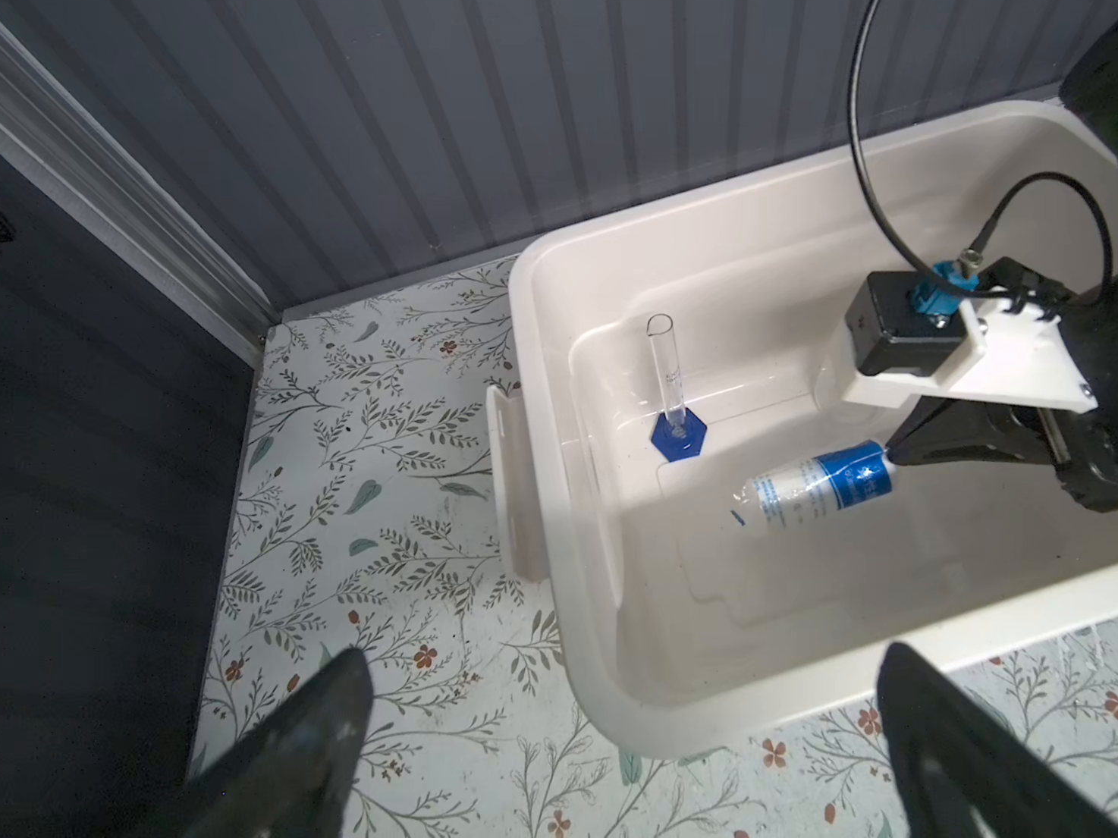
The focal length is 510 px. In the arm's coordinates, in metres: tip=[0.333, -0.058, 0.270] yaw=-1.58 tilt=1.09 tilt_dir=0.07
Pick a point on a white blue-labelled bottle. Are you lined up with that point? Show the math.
White blue-labelled bottle: pixel (830, 482)
Going straight down, the gripper lands at: (659, 718)
Error right in the image ≈ 0.099 m
Error up in the image ≈ 0.115 m
Image right, in the arm's axes = (cos(yaw), sin(yaw)) = (cos(-1.58), sin(-1.58)) = (-0.009, -1.000)
Image up, in the arm's axes = (-sin(yaw), cos(yaw)) = (1.000, -0.009)
Move = error right × image right + error up × image up = 0.099 × (-0.009, -1.000) + 0.115 × (1.000, -0.009) = (0.114, -0.100) m
Goal = tip + move = (0.333, -0.058) + (0.114, -0.100) = (0.447, -0.158) m
Distance to move = √(0.114² + (-0.100)²) = 0.152 m
Lined up (within 0.02 m)? 0.152 ≥ 0.02, so no
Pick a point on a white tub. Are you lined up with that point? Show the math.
White tub: pixel (724, 634)
Going straight down, the gripper lands at: (659, 718)
Error right in the image ≈ 0.031 m
Error up in the image ≈ 0.053 m
Image right, in the arm's axes = (cos(yaw), sin(yaw)) = (cos(-1.58), sin(-1.58)) = (-0.009, -1.000)
Image up, in the arm's axes = (-sin(yaw), cos(yaw)) = (1.000, -0.009)
Move = error right × image right + error up × image up = 0.031 × (-0.009, -1.000) + 0.053 × (1.000, -0.009) = (0.053, -0.031) m
Goal = tip + move = (0.333, -0.058) + (0.053, -0.031) = (0.386, -0.089) m
Distance to move = √(0.053² + (-0.031)²) = 0.061 m
Lined up (within 0.02 m)? 0.061 ≥ 0.02, so no
